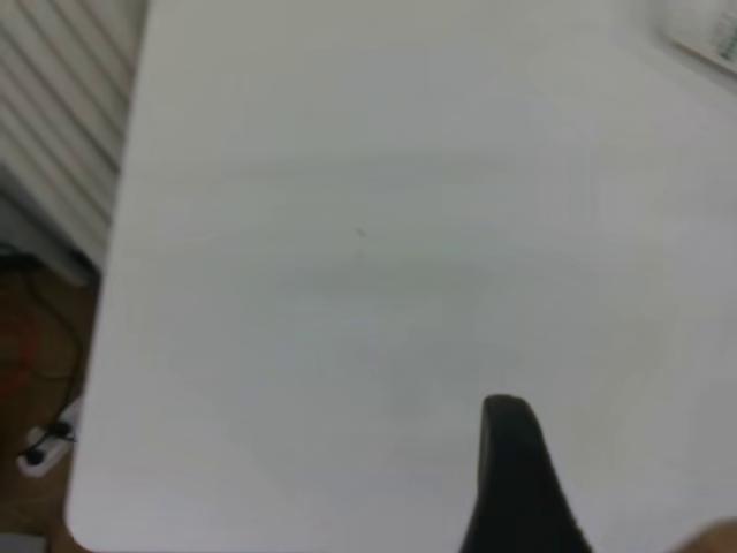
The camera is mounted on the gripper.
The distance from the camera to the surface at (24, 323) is 64.6 in.
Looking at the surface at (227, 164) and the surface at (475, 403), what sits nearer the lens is the surface at (475, 403).
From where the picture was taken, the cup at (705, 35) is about 22.6 in away.
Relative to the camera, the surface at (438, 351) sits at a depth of 20.8 in.
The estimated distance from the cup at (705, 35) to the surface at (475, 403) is 13.9 in.
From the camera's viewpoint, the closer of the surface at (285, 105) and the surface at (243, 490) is the surface at (243, 490).
